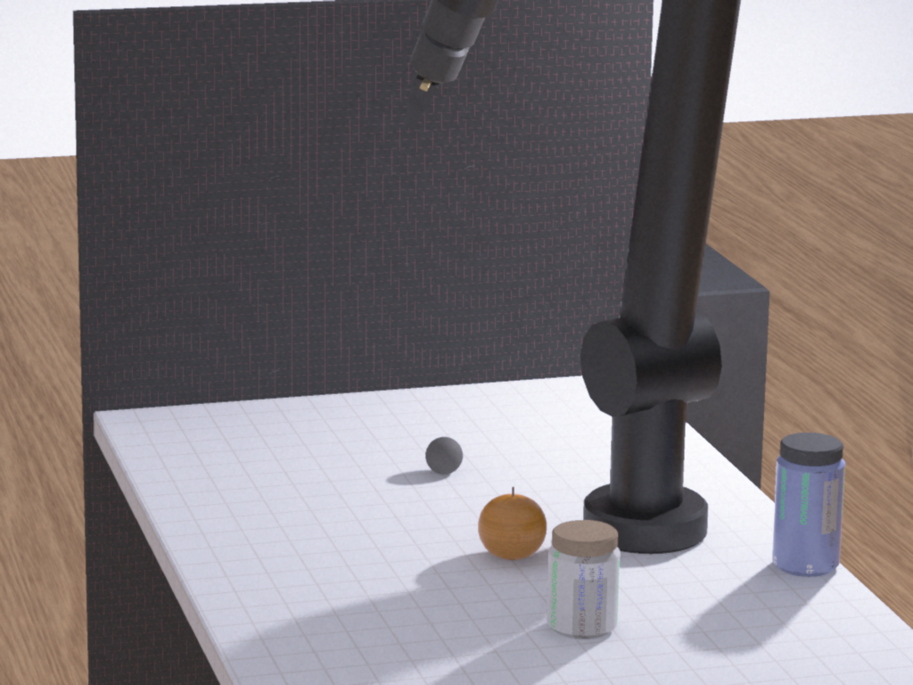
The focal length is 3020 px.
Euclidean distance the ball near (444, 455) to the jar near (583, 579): 45 cm
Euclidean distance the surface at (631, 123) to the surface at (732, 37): 63 cm
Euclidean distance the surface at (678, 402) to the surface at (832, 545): 20 cm
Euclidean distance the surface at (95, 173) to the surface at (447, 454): 50 cm
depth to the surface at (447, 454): 315 cm
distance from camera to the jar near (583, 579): 273 cm
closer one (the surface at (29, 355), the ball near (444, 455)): the ball near (444, 455)
